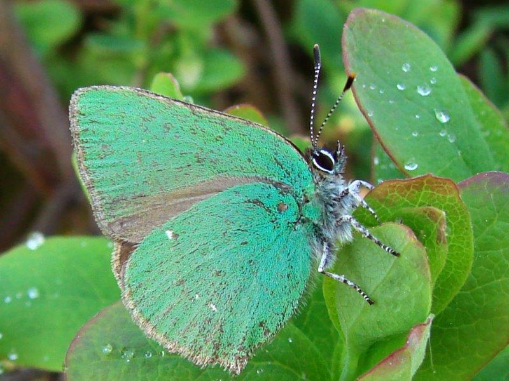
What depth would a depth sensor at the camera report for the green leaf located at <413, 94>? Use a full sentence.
From the lens, the green leaf located at <413, 94> is about 0.056m away.

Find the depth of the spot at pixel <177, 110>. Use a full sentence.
From the lens, the spot at pixel <177, 110> is about 0.058m away.

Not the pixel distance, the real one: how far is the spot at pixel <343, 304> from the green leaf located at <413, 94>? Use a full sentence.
The spot at pixel <343, 304> and the green leaf located at <413, 94> are 0.015m apart.

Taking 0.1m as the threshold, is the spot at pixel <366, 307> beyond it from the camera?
No.

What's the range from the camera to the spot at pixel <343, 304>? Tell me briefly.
The scene depth at the spot at pixel <343, 304> is 0.049m.

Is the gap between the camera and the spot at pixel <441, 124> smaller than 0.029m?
No.

